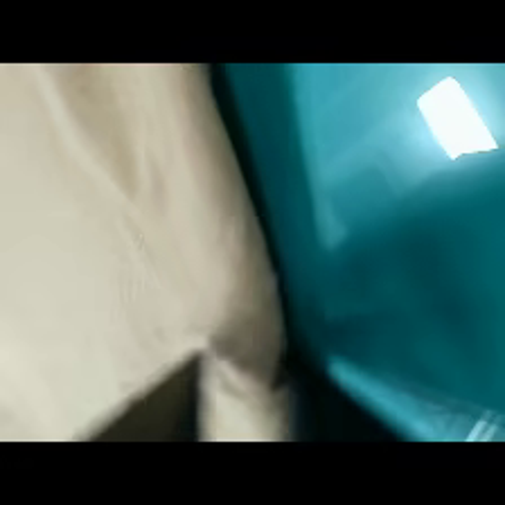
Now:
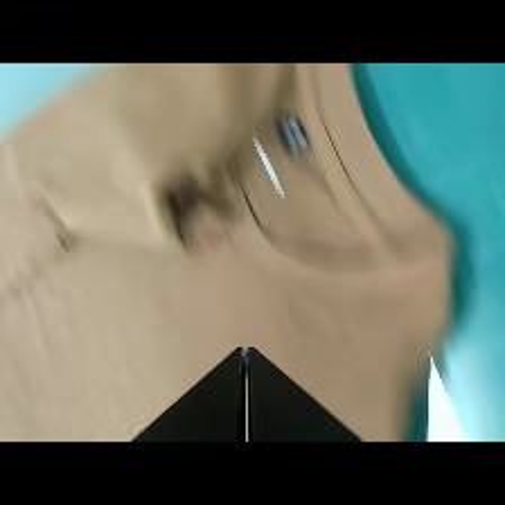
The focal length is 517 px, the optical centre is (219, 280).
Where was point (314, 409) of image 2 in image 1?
on the gripper
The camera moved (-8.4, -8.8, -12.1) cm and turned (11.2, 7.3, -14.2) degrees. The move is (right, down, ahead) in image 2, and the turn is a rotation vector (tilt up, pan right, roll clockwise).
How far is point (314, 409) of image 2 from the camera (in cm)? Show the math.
Match in image 1: it moves with the camera, so can't triangulate
Depth by eye ~ 12.2 cm
